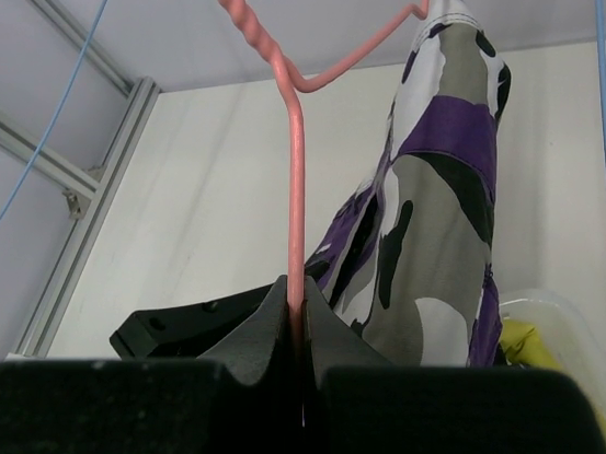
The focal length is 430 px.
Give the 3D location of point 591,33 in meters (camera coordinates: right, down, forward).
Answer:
(0.403, -0.271, 0.598)

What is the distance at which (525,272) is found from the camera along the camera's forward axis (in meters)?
0.478

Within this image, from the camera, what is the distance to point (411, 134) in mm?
235

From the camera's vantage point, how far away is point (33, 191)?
77.1 centimetres

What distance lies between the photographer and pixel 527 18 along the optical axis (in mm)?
605

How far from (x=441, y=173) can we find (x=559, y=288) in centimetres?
32.7

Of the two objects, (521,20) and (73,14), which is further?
(73,14)

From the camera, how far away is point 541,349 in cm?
32.1

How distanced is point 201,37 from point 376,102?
0.355 meters

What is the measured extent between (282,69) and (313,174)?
55.0cm

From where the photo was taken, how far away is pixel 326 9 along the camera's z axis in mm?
673

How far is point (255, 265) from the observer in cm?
62.4

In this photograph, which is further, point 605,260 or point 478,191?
point 605,260

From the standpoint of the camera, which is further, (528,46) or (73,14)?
(73,14)

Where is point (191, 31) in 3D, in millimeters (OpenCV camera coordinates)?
(-203, -355, 778)

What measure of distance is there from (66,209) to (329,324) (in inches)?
34.24

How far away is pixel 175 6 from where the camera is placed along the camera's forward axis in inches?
28.99

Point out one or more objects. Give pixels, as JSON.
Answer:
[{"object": "pink hanger", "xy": [295, 188]}]
